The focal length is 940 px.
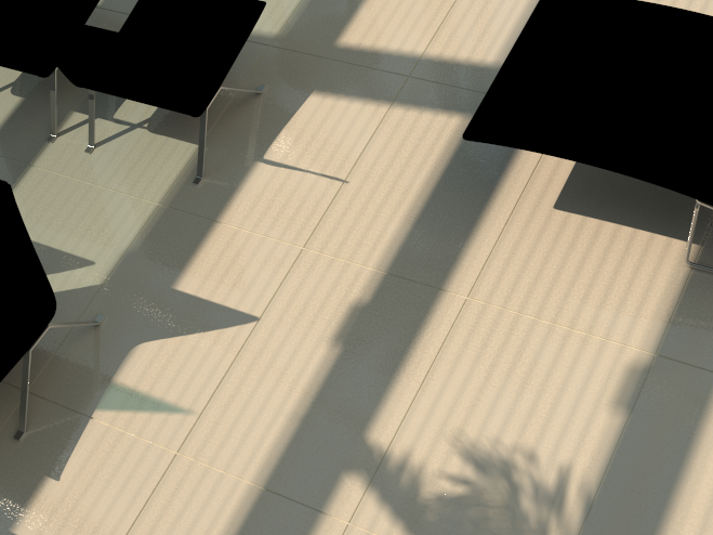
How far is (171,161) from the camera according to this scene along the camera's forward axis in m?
4.92

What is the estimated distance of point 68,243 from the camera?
4705 mm

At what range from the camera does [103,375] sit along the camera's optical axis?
13.7 feet

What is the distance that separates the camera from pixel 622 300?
3951 millimetres

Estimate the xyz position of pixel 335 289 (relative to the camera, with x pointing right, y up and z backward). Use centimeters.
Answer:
(-9, -10, -425)

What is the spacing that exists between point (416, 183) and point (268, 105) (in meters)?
0.97

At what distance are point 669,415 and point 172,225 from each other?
246 cm

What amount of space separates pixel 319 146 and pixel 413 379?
4.71 ft

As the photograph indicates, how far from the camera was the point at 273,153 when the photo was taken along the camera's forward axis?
4.83m

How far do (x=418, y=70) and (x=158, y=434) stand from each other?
2.28m

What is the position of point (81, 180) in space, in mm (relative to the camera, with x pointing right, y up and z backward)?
(-1391, 427, -4959)

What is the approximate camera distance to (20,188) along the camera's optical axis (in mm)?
4996

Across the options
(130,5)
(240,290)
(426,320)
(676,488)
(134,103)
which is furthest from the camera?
(130,5)

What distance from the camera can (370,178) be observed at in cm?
461

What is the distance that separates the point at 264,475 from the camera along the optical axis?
3734mm

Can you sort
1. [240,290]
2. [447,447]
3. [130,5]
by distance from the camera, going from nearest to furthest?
[447,447] < [240,290] < [130,5]

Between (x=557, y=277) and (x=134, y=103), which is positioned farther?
(x=134, y=103)

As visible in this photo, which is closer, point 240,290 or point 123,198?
point 240,290

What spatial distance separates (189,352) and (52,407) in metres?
0.65

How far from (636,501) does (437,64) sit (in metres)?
2.53

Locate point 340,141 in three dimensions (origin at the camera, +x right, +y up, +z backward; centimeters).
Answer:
(-8, 60, -479)

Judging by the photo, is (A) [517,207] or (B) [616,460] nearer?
(B) [616,460]

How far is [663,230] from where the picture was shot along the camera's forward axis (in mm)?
4133
